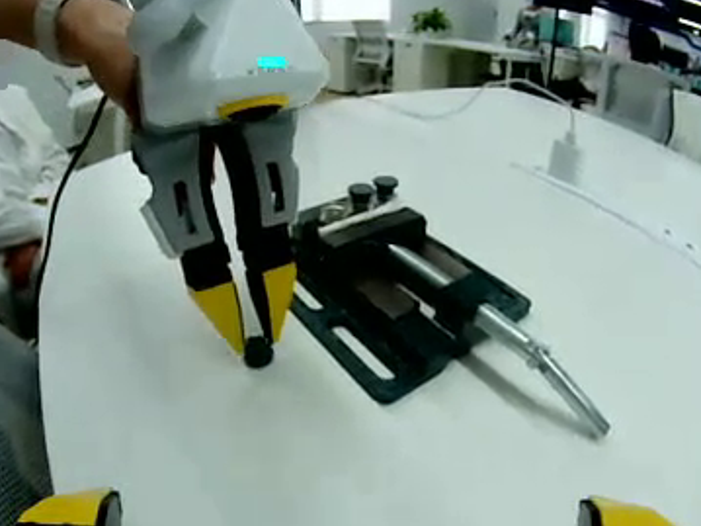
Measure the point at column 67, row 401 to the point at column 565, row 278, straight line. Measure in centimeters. Straight line: 37.3 centimeters.
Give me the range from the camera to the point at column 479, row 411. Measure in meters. The depth is 0.204 meters.
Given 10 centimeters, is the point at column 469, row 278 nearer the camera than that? no
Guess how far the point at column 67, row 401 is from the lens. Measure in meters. Approximately 0.202 meters.
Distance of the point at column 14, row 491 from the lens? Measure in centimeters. Its depth is about 15.1 centimeters.
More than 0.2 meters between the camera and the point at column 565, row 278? yes
